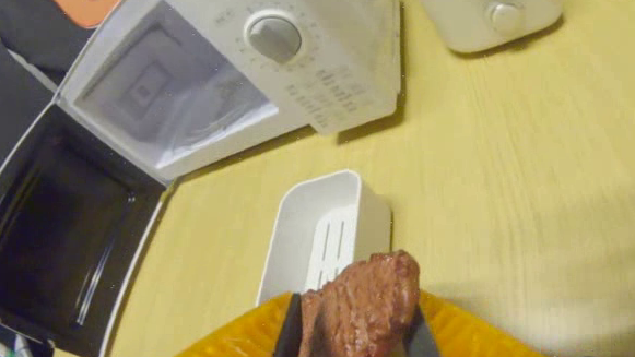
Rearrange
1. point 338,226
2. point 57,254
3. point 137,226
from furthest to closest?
point 137,226, point 57,254, point 338,226

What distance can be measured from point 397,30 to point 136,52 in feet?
0.967

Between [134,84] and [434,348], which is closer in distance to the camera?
[434,348]

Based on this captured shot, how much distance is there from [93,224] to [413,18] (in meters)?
0.544

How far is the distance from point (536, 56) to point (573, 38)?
0.047 metres

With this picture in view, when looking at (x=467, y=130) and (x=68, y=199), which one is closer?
(x=467, y=130)

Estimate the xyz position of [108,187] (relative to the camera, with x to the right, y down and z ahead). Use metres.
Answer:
(-0.298, 0.018, 0.435)

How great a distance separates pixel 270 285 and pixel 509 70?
10.96 inches

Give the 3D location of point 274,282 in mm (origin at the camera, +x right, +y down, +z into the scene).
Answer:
(-28, 77, 218)

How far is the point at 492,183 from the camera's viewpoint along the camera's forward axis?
21.3 centimetres

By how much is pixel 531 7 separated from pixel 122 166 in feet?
1.771

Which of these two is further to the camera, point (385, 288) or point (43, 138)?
point (43, 138)

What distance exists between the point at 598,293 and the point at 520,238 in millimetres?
63

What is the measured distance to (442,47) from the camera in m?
0.343

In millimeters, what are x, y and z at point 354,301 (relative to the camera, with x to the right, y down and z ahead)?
(14, 56, 131)

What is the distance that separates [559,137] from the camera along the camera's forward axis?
198 mm

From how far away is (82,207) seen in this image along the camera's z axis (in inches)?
15.60

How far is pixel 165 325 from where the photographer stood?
319 millimetres

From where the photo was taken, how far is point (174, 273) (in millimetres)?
372

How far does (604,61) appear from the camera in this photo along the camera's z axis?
0.651 feet

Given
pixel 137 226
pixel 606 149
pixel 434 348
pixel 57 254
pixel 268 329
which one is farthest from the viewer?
pixel 137 226

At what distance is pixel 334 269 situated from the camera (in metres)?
0.229

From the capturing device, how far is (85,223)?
1.295 feet
